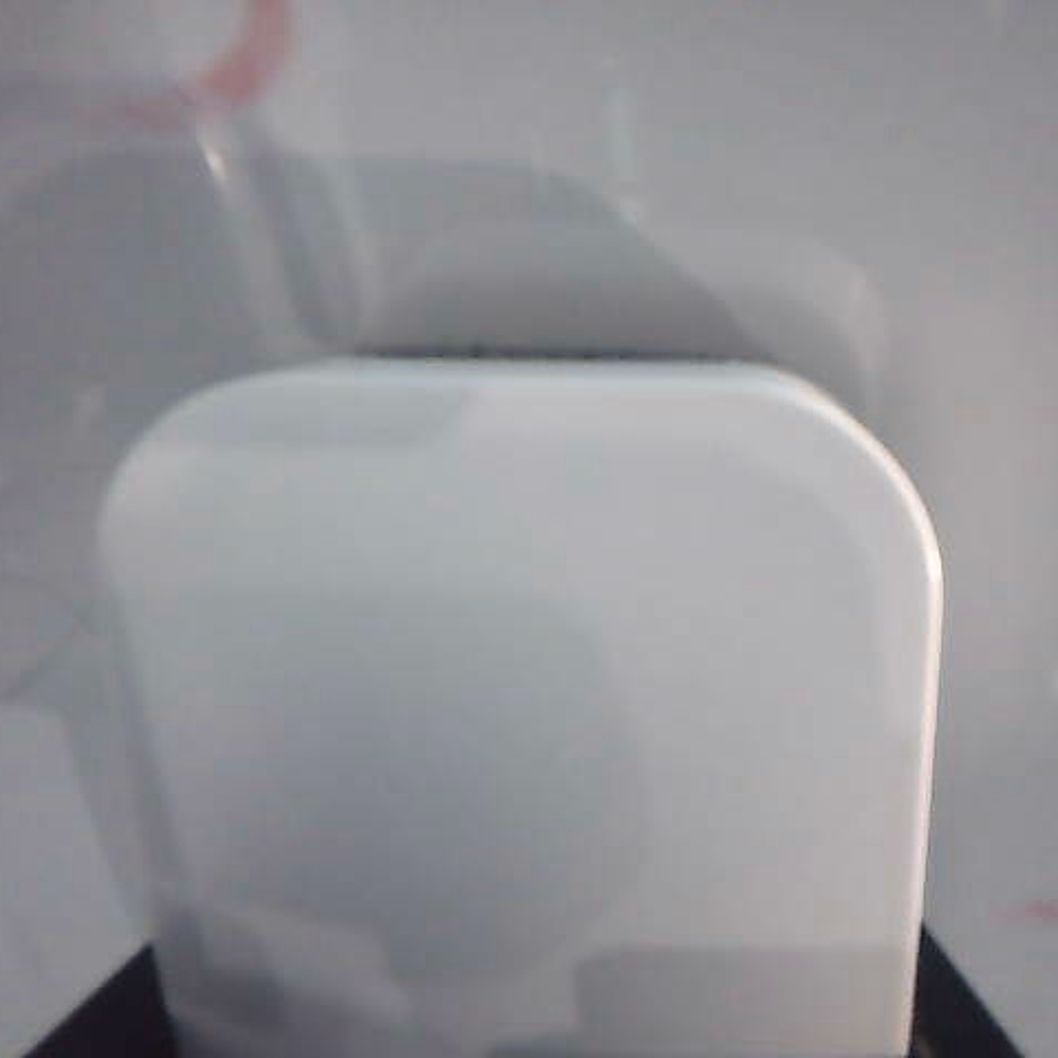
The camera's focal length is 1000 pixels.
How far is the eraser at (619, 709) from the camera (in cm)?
7.9
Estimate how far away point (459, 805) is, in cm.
8.2
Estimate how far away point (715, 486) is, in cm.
7.6
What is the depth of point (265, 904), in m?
0.084
